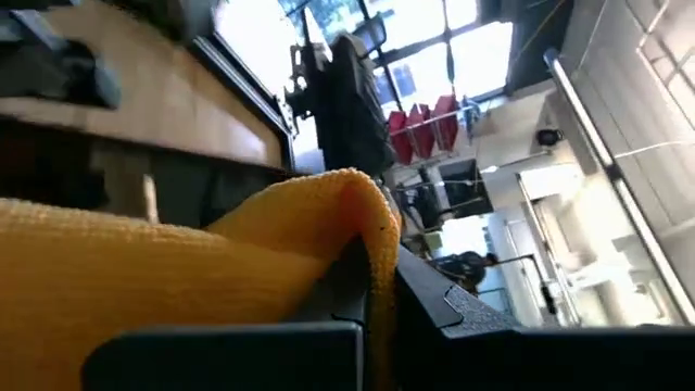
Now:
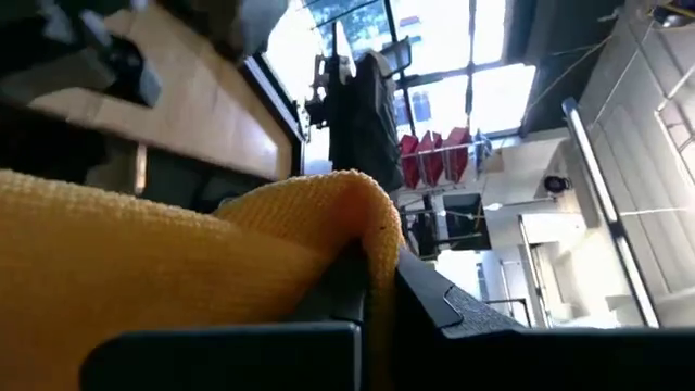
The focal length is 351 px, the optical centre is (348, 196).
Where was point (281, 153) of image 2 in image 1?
[269, 147]
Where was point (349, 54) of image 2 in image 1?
[322, 40]
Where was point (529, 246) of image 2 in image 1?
[531, 202]
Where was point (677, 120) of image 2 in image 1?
[659, 53]
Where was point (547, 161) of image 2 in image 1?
[537, 115]
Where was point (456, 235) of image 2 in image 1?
[457, 202]
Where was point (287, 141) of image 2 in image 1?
[272, 135]
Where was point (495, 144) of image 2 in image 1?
[483, 107]
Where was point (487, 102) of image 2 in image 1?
[469, 66]
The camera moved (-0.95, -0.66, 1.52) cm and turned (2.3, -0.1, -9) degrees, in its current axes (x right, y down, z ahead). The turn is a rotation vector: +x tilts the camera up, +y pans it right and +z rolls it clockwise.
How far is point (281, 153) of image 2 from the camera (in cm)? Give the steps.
Match in image 1: (269, 147)
Lens distortion: small
With the camera's turn undone = (269, 147) rotated by (-2.3, 0.1, 9) degrees = (278, 150)
Shift in x = 278 - 281 = -3 px, too small to triangulate
Depth ≈ 61.7 cm
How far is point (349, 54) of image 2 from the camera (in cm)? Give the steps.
Match in image 1: (322, 40)
Lens distortion: small
With the camera's turn undone = (322, 40) rotated by (-2.3, 0.1, 9) degrees = (346, 54)
Shift in x = 346 - 349 = -3 px, too small to triangulate
Depth ≈ 143.3 cm
